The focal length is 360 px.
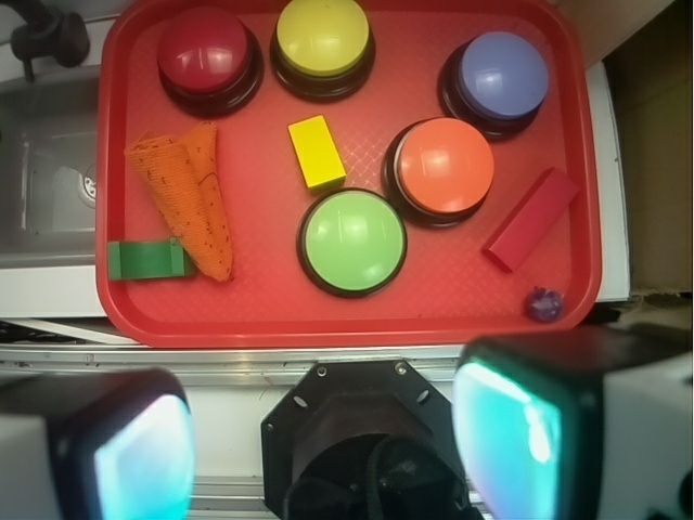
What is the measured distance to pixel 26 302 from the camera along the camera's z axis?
0.968 ft

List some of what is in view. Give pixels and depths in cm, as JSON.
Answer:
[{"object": "orange cloth", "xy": [187, 195], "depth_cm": 24.0}, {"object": "yellow wedge block", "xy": [317, 152], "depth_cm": 27.5}, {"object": "yellow button", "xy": [322, 41], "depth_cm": 25.8}, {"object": "red tray", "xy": [120, 314], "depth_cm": 27.8}, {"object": "red button", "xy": [204, 56], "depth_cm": 26.0}]

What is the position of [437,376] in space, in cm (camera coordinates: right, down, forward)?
(8.7, 8.9, 28.5)

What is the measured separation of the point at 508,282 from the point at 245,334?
0.717 ft

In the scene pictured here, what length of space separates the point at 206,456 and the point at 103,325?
0.141 meters

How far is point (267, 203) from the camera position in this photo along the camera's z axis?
29.1cm

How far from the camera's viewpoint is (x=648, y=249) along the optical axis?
28.9 cm

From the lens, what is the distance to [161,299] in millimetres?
286

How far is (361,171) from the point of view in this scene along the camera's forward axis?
0.960ft

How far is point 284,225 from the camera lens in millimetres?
290

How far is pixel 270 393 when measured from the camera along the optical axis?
0.288m

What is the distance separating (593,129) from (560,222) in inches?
3.79

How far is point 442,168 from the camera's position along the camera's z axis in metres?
0.259

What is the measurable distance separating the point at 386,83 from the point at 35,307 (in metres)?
0.360

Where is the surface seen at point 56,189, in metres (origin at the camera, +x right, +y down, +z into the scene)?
(-0.242, -0.068, 0.301)
